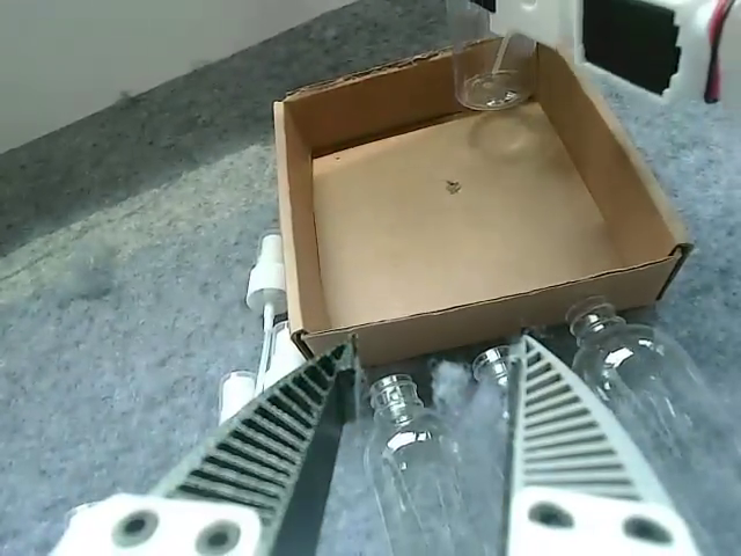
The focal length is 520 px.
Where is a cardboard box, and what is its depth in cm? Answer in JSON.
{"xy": [444, 226], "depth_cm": 26.6}
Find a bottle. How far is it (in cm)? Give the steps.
Pixel: (412, 454)
Endpoints: (373, 480), (460, 459)
Apparent size = √((460 − 373)² + (480 − 459)²) = 89 px
Actual size ≈ 3.5 cm
Distance = focal length × actual size ÷ apparent size = 520 × 3.5 ÷ 89 = 20.4 cm
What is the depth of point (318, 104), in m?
0.293
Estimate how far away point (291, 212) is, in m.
0.240
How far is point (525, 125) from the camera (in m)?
0.293
